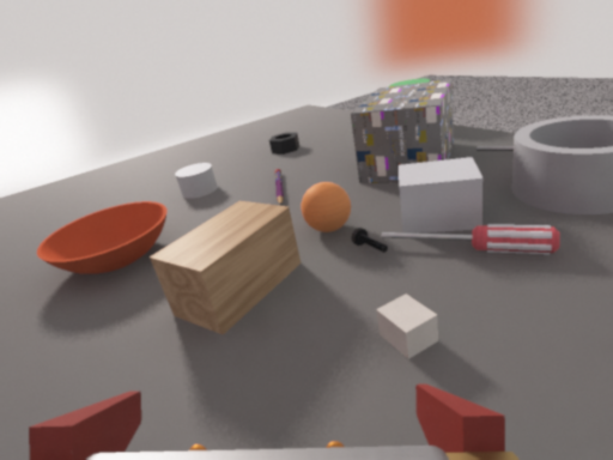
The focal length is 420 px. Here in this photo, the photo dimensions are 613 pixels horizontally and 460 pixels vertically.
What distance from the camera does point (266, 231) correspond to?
0.288 meters

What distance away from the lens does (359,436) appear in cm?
18.7

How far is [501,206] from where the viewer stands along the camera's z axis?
350mm

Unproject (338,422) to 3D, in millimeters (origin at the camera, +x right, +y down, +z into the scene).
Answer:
(15, 90, 195)

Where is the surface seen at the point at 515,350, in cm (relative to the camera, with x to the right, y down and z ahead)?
(10.7, 6.1, 21.4)

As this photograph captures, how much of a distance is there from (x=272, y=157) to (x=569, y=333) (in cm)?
44.9

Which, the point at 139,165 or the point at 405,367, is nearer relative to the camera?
the point at 405,367

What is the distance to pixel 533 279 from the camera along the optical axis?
260 millimetres

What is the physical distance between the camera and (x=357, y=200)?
0.412 m

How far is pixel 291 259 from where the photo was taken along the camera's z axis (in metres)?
0.316

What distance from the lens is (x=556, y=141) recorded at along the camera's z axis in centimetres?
37.4

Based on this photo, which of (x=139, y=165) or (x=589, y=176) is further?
(x=139, y=165)

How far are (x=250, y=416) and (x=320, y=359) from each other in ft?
0.156

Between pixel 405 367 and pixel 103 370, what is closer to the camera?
pixel 405 367

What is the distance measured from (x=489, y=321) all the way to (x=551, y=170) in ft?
0.491

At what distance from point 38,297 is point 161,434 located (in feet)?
0.711

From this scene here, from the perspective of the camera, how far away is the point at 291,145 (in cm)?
59.7
